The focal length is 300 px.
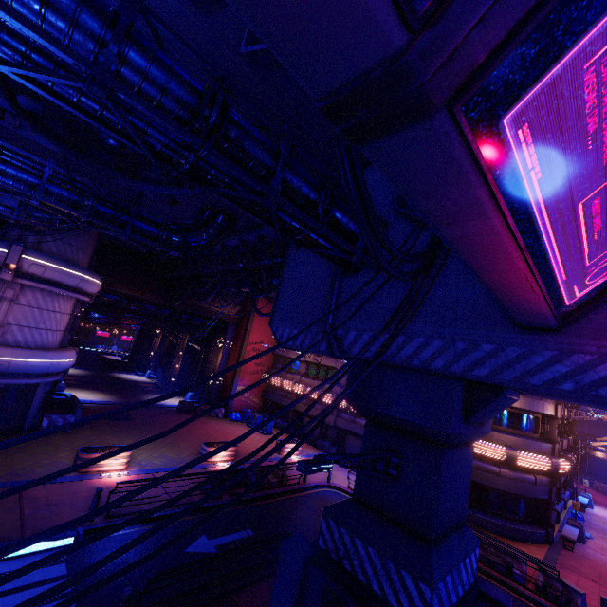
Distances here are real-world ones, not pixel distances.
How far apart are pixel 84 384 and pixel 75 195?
28.2 meters

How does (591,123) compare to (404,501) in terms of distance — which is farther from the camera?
(404,501)

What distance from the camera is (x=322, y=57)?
4.28 feet

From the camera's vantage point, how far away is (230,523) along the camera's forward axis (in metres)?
12.8

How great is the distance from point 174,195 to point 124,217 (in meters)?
2.26

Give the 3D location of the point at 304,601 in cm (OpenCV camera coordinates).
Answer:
(3, 667, 679)

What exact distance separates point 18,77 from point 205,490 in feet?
52.1

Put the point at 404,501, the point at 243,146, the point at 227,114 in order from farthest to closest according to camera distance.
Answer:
the point at 404,501
the point at 243,146
the point at 227,114

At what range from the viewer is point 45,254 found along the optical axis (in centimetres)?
1491

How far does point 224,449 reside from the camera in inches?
70.4

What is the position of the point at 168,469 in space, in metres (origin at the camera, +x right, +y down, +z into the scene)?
(-7.12, 8.72, 15.99)

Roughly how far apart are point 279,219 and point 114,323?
62.3 meters

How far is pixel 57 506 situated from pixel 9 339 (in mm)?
8508

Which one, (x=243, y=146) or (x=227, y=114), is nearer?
(x=227, y=114)

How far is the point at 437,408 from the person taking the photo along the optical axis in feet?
20.9

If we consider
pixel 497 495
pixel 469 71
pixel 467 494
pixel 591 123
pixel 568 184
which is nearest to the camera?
pixel 469 71

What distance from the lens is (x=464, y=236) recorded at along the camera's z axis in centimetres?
253

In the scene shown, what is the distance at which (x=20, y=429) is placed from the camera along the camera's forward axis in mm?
16609

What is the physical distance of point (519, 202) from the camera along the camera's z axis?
225 cm

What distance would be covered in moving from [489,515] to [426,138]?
22759 millimetres

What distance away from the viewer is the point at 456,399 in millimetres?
6188

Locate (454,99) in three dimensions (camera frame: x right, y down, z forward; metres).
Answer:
(0.71, -0.96, 1.42)
